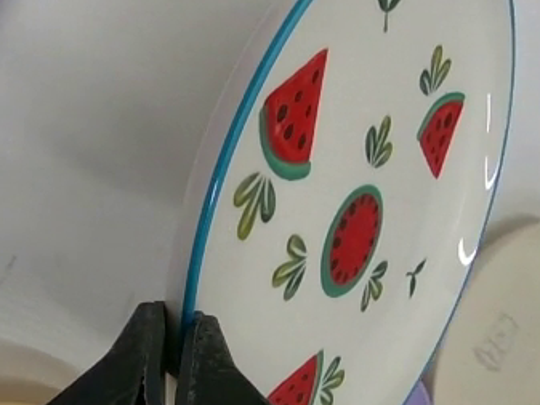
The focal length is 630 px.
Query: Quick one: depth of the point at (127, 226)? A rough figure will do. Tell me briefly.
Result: Roughly 30 cm from the viewpoint.
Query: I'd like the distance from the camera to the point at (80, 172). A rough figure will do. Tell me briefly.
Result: Roughly 28 cm from the viewpoint.
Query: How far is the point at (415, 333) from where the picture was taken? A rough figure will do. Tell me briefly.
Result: Approximately 27 cm.
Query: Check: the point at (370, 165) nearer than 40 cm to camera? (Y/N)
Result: Y
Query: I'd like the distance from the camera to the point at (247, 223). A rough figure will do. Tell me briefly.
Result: About 16 cm.
